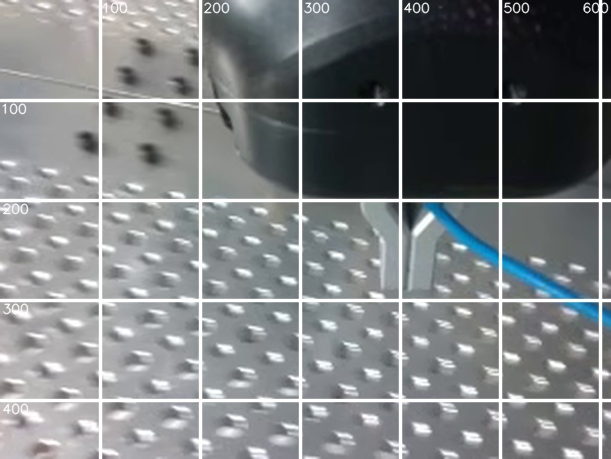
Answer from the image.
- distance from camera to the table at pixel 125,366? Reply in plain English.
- 24.4cm.
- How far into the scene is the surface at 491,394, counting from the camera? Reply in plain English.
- 24.8cm from the camera.
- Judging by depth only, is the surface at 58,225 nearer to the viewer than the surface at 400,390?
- No.
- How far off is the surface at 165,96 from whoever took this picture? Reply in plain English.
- 35.8cm or so.
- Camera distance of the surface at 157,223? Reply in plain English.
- Its depth is about 29.5cm.
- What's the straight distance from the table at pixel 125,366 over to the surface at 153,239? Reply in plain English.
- approx 6.5cm
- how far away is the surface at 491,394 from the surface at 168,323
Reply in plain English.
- Close to 13.6cm.
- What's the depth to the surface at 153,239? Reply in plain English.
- Its depth is about 28.8cm.
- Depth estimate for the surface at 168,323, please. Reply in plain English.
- It's about 25.9cm away.
